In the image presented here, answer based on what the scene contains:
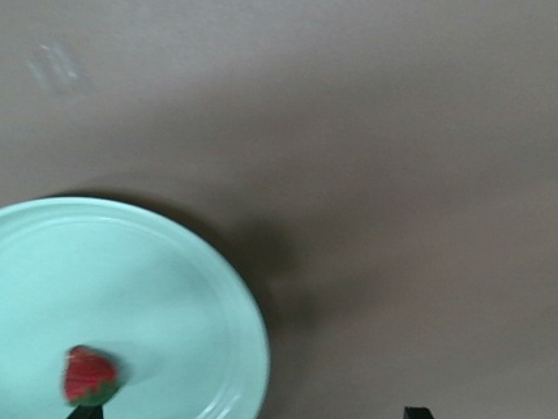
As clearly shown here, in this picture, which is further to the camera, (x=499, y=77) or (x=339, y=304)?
(x=339, y=304)

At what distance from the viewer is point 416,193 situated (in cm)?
29.0

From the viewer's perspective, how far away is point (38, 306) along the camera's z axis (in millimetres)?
291

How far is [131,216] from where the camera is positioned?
0.265 meters

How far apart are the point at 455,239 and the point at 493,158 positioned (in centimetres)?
5.2

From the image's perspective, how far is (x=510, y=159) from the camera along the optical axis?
28.7cm

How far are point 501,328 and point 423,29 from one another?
0.630ft

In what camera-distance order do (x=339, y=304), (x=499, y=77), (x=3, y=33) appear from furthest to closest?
(x=339, y=304), (x=499, y=77), (x=3, y=33)

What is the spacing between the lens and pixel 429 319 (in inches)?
12.40

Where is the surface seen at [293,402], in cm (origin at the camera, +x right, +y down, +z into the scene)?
(1.0, 12.7, 32.7)

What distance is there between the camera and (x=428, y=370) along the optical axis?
32.6cm

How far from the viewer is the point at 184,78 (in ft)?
0.864

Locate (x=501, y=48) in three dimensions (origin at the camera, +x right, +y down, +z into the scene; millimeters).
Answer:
(118, -85, 269)

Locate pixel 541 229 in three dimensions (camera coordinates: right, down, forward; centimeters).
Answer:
(15.9, 1.2, 30.1)

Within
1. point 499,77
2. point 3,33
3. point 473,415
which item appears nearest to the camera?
point 3,33

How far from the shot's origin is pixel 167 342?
0.302 m

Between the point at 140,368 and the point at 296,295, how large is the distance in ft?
0.346

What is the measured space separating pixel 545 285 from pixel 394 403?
0.124 m

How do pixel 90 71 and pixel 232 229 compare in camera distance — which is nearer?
pixel 90 71

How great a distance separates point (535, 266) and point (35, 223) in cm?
29.3

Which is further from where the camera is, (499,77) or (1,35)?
(499,77)

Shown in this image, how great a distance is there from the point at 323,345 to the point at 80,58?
21.4cm

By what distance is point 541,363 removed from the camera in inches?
13.03
